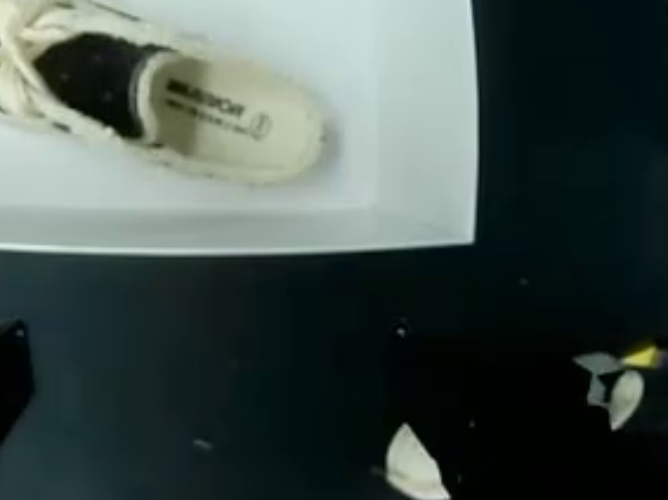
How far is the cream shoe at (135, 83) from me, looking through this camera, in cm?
I'd say 23.3 cm.

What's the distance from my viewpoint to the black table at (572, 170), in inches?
16.3 in, roughly.

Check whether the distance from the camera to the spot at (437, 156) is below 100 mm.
nope

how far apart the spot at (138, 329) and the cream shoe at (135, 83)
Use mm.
Approximately 183 mm.

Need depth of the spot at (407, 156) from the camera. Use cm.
30.4 cm.

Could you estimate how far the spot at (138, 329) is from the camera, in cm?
Close to 33.7 cm.

